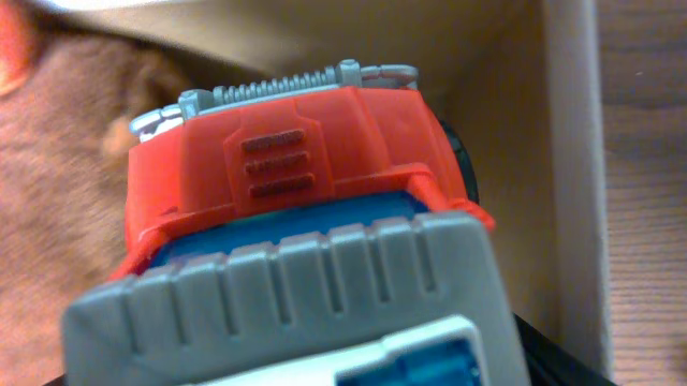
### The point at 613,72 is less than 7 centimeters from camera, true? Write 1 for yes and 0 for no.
0

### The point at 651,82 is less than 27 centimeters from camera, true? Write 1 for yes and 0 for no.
1

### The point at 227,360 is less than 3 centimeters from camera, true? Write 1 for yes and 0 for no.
0

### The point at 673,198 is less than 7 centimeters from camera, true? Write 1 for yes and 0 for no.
0

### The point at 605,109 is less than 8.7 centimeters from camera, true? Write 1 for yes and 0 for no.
0

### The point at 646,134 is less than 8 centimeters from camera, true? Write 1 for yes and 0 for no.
0

